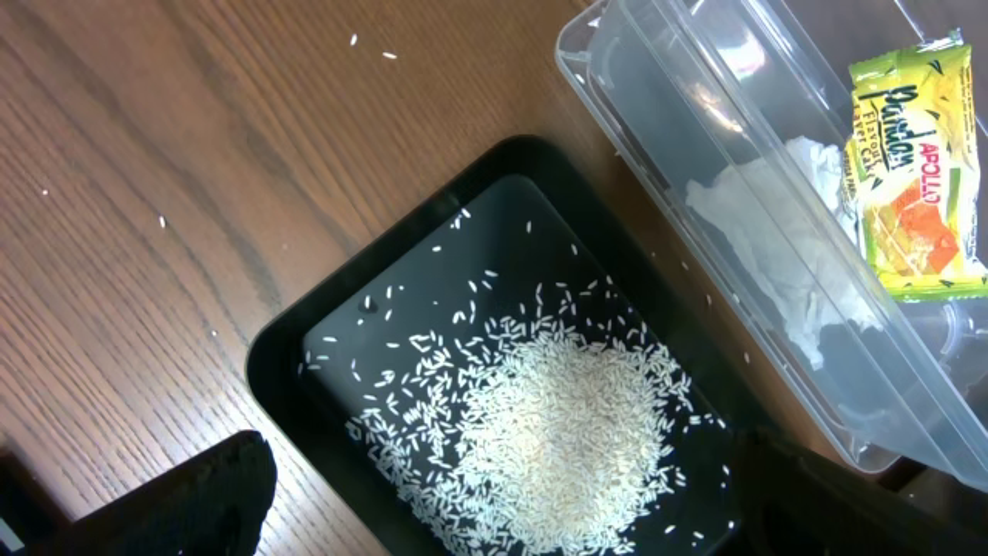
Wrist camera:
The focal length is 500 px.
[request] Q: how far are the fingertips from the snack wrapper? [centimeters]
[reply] 28.3 centimeters
